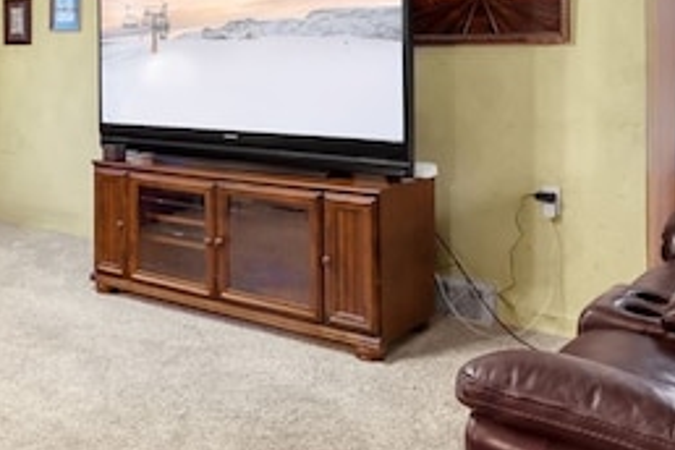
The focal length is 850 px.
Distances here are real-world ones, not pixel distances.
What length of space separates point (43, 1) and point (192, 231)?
235 cm

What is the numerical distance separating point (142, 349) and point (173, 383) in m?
0.37

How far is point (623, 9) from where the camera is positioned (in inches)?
142

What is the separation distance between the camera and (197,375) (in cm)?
325

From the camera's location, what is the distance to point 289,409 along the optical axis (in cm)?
303

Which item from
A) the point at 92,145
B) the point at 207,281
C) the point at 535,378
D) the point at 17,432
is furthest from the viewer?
the point at 92,145

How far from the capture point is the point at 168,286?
158 inches

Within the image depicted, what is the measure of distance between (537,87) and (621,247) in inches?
28.2

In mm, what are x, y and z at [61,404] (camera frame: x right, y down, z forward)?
(-952, 622, 2897)

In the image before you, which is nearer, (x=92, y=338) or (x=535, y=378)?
(x=535, y=378)

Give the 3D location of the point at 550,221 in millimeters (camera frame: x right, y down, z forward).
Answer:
(863, -39, 3923)

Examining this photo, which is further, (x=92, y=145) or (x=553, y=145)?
(x=92, y=145)

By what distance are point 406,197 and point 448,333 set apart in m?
0.64

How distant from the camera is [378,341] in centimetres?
352

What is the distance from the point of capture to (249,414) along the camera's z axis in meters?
2.96

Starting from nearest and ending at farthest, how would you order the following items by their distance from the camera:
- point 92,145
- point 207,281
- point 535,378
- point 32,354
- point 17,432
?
point 535,378 < point 17,432 < point 32,354 < point 207,281 < point 92,145

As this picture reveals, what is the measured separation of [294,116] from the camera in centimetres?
376

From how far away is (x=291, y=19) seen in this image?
370 centimetres

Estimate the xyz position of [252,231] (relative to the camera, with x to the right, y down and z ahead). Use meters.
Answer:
(-0.39, 0.03, 3.81)

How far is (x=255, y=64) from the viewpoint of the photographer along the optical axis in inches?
150

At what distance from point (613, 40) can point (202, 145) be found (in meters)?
1.80

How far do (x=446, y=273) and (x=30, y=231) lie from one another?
2.82 m
